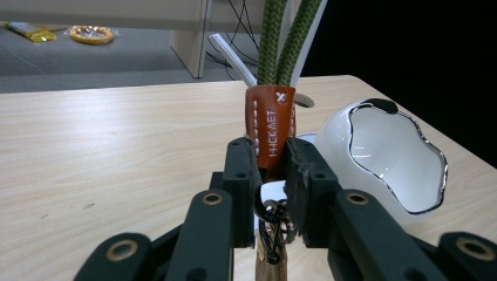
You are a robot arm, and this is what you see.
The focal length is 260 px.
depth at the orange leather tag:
10.7 cm
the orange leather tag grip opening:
2.1 cm
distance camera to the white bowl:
31.4 cm
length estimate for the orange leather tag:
3.6 cm
